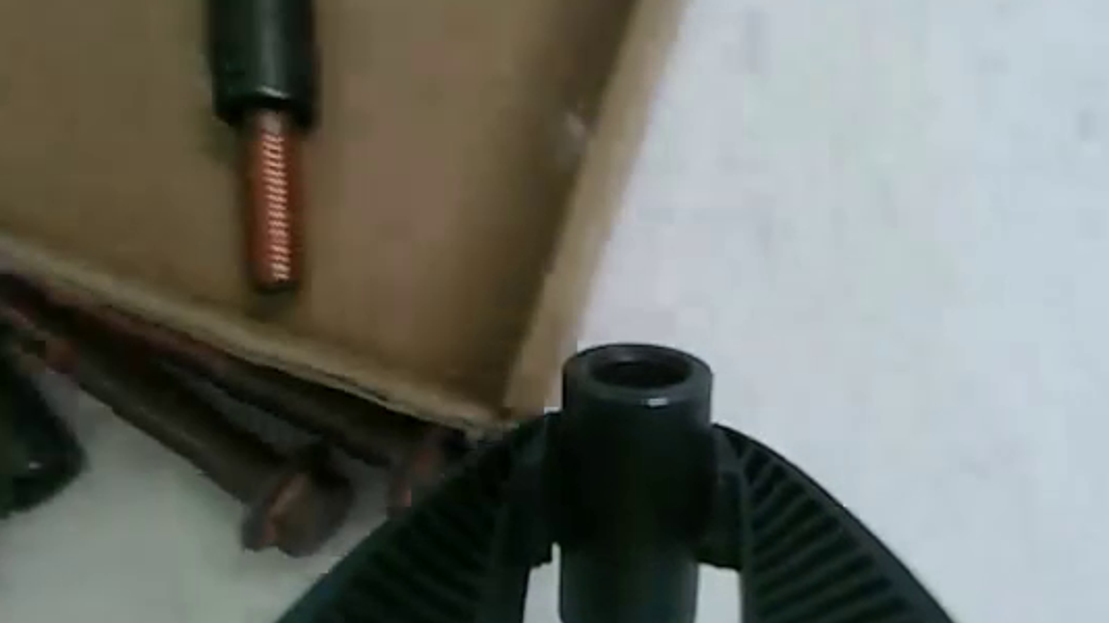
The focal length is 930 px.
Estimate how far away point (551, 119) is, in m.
0.18
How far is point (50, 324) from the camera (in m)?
0.17
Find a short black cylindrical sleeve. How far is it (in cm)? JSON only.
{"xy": [634, 538], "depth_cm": 11.8}
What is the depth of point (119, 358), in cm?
16.7
